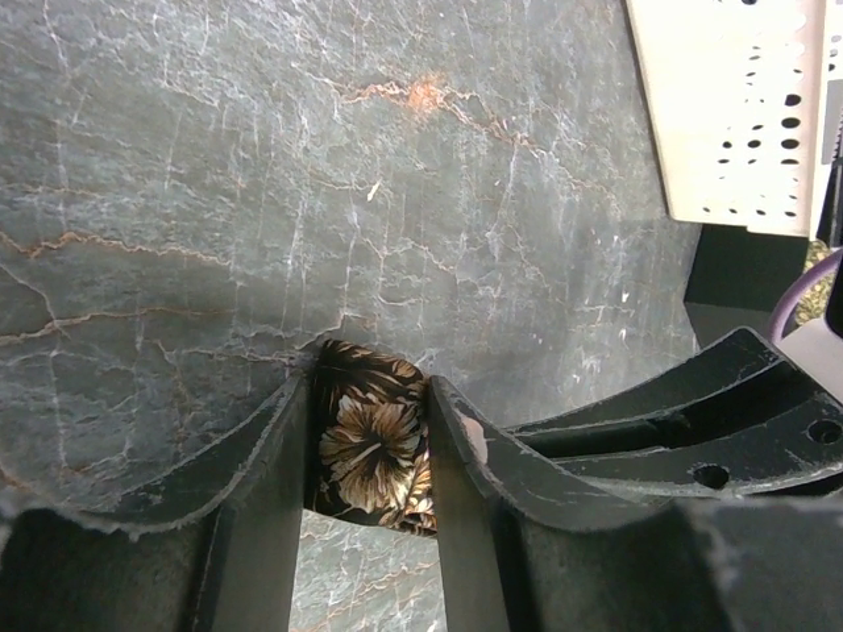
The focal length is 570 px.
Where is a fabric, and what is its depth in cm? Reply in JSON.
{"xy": [369, 487], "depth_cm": 13.2}
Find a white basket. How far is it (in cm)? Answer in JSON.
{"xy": [746, 59], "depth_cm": 27.3}
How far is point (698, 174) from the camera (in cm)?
34.8
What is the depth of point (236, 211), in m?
0.130
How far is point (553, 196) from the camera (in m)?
0.255
